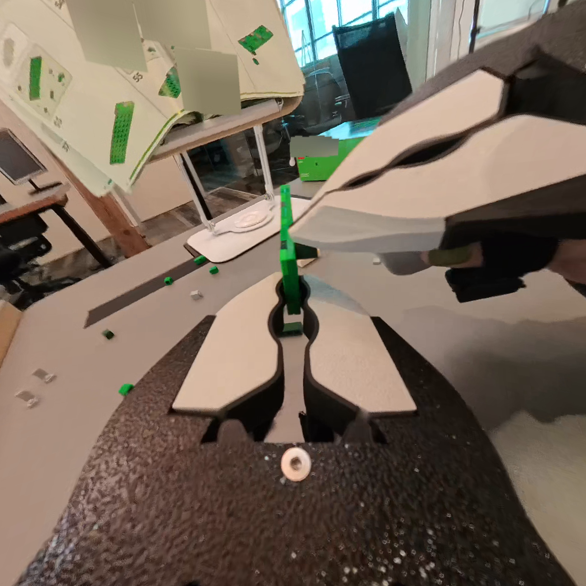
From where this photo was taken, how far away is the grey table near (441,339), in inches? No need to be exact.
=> 8
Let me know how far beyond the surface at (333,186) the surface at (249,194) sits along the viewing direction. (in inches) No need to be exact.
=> 116
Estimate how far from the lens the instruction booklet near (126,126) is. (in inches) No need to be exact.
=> 11
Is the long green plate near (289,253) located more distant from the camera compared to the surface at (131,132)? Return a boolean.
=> false
